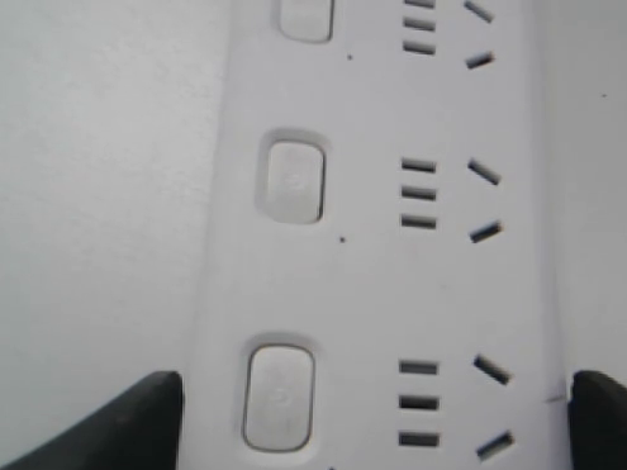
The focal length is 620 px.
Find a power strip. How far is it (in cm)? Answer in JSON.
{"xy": [373, 459], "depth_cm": 10.8}
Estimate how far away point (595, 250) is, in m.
0.161
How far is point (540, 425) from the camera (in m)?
0.116
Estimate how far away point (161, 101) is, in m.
0.147
